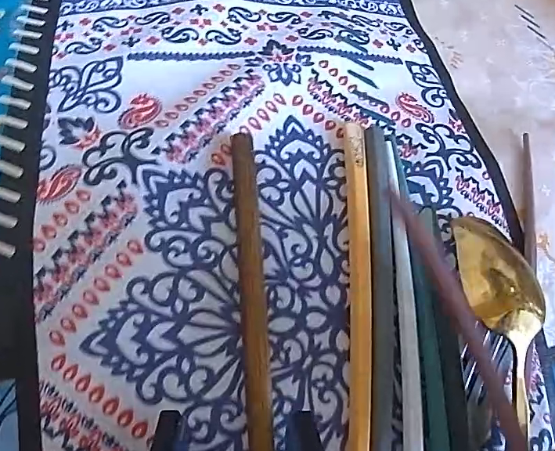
The point at (232, 128) — depth?
A. 359 mm
B. 167 mm
C. 771 mm
D. 1658 mm
Answer:
B
What depth would a depth sensor at the camera report for the point at (145, 73)?
A. 279 mm
B. 173 mm
C. 108 mm
Answer:
B
How far back from the lens is the point at (347, 78)?
A. 191 mm
B. 111 mm
Answer:
A
Camera-to-point at (293, 5) range?
A. 210 mm
B. 1288 mm
C. 384 mm
D. 704 mm
Answer:
A
